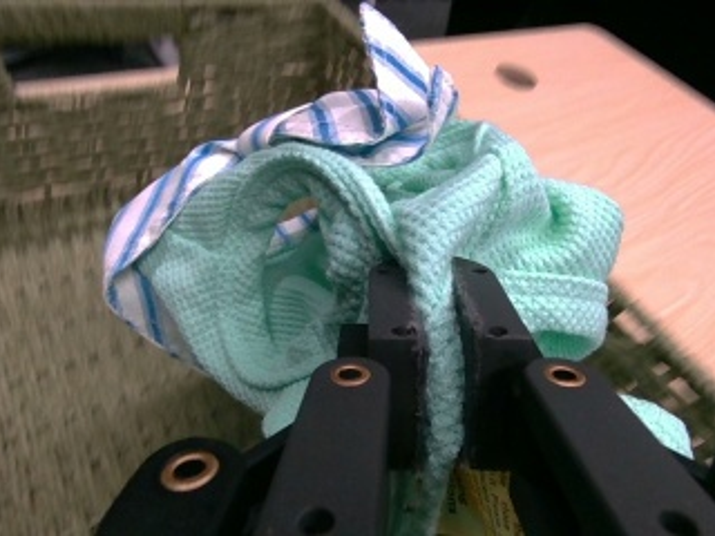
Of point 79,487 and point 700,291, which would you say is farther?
point 700,291

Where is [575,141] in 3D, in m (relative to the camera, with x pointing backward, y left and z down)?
(-0.466, -0.215, -0.125)

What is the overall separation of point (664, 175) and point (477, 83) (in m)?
0.209

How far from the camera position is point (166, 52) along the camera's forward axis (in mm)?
389

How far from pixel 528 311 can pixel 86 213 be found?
10.86 inches

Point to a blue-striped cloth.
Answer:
(380, 106)

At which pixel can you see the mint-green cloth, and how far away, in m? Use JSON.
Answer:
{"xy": [447, 336], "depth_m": 0.088}

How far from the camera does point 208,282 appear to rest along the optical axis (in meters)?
0.134

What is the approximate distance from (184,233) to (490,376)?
9.3 centimetres

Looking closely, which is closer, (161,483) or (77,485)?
(161,483)

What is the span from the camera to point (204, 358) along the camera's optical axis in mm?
136

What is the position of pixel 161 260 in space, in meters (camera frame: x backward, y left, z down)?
(-0.136, 0.053, -0.002)

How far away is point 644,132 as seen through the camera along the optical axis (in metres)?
0.508

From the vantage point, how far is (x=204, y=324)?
0.135 metres

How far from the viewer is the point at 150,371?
9.50 inches

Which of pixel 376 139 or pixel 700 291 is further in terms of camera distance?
pixel 700 291

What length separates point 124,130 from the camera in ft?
0.947

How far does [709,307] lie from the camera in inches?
13.89

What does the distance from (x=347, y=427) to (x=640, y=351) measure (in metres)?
0.154
